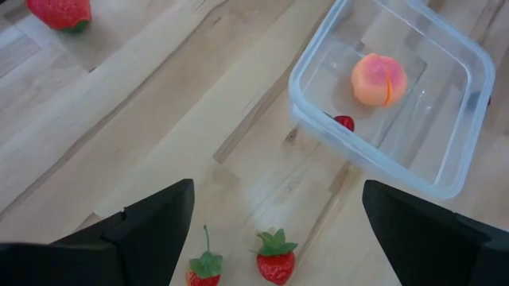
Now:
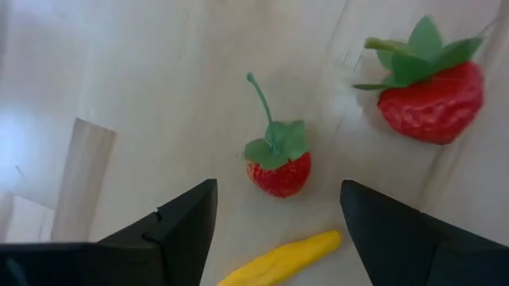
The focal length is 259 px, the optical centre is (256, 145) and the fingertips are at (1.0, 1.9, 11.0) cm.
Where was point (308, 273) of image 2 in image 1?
out of view
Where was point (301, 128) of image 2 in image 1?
[220, 260]
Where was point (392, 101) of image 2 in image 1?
[261, 260]
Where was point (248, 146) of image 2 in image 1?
[191, 261]
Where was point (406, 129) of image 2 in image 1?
[264, 274]
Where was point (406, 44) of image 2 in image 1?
[272, 237]
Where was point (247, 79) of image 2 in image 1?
[203, 226]
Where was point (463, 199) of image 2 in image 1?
out of view
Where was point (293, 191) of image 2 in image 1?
out of view
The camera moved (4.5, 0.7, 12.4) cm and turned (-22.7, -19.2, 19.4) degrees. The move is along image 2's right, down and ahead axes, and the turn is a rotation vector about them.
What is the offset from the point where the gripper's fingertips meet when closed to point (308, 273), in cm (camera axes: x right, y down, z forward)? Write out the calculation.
In image 1: out of view, so can't triangulate
Depth by eye ≈ 12.2 cm
Right of the camera = (x - centre x) · depth / focal length = (308 - 256) · 12.2 / 259 = 2.4 cm
Down from the camera = (y - centre y) · depth / focal length = (273 - 145) · 12.2 / 259 = 6.0 cm
From the fingertips = (right, down, depth) - fingertips = (2.4, 6.0, 12.2) - (1.0, 1.9, 11.0) = (1.4, 4.1, 1.2) cm
Would closing now pinch that exact spot? no
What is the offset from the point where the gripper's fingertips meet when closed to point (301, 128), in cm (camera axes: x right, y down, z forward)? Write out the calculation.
In image 1: (220, 260)
Lens distortion: small
Without the rotation = (220, 260) rotated by (22.7, 19.2, -19.4) degrees = (328, 144)
Disparity in x = 328 - 301 = 27 px
Pixels from centre = 328 - 256 = 72 px
Depth = (focal length · move right - pixels from centre · move ahead) / disparity = (259 · 4.5 - 72 · 12.4) / 27 = (1165.5 - 892.8) / 27 = 272.7 / 27 = 10.1 cm
Right of the camera = (x - centre x) · depth / focal length = (301 - 256) · 10.1 / 259 = 1.8 cm
Down from the camera = (y - centre y) · depth / focal length = (128 - 145) · 10.1 / 259 = -0.7 cm
From the fingertips = (right, down, depth) - fingertips = (1.8, -0.7, 10.1) - (1.0, 1.9, 11.0) = (0.8, -2.6, -0.9) cm
Would closing now pinch that exact spot? no
